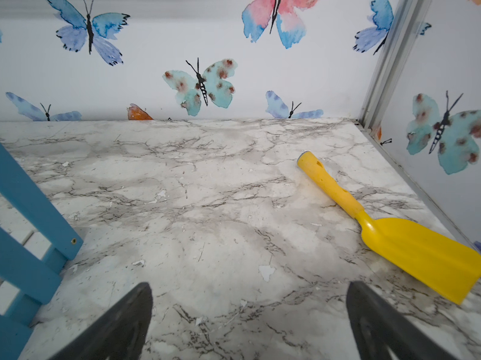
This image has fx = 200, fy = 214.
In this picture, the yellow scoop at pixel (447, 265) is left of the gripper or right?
Right
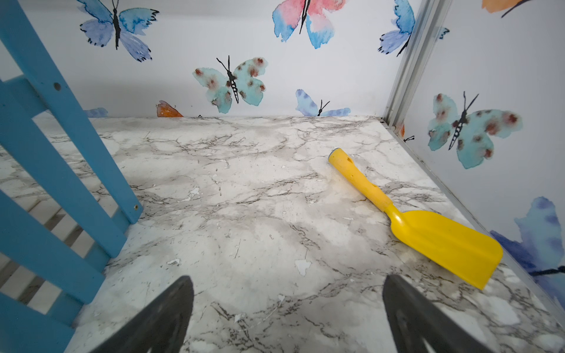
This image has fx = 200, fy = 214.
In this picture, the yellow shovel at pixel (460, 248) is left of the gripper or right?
Right
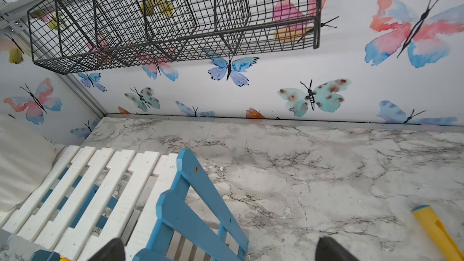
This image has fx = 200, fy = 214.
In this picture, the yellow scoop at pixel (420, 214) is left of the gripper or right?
Right
